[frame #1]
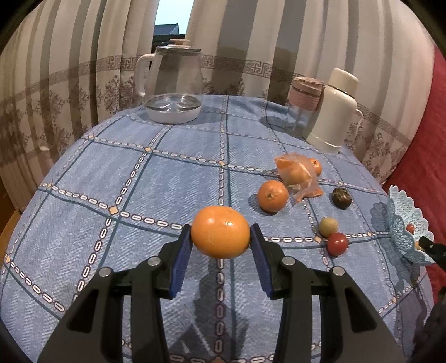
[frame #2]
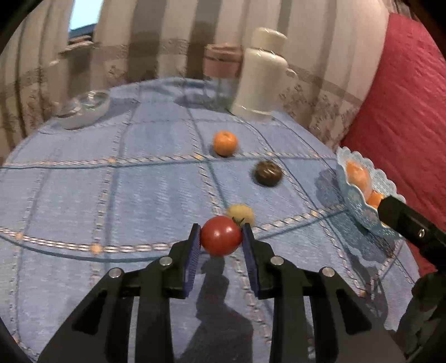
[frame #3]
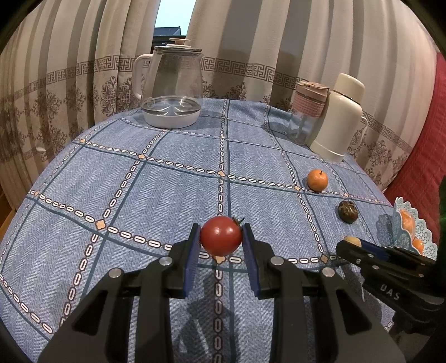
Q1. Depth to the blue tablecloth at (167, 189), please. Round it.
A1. 21 cm.

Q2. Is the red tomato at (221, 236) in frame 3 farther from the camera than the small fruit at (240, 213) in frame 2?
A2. No.

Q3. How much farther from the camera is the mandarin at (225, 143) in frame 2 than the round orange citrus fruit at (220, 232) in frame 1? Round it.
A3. 14 cm.

